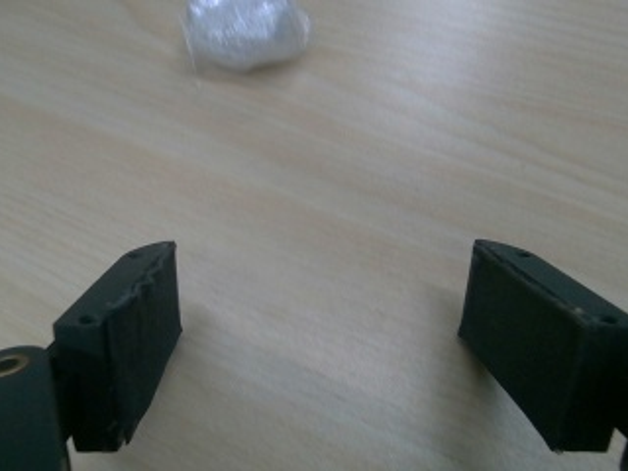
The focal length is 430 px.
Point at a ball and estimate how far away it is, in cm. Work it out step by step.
Pixel: (246, 34)
Opposite edges: (185, 36), (309, 36)
Size in pixels = 309 - 185 = 124 px
Physical size ≈ 4.7 cm
Distance from the camera = focal length × physical size / size in pixels = 430 × 4.7 / 124 = 16.3 cm
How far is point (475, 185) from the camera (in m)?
0.132
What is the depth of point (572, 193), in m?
0.130
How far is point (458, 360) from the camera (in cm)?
10.6
